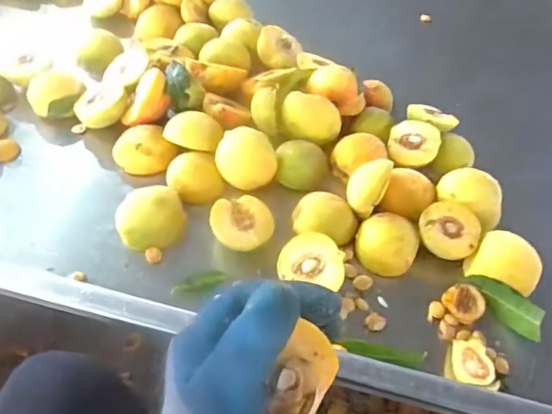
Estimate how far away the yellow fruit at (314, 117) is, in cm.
53.8
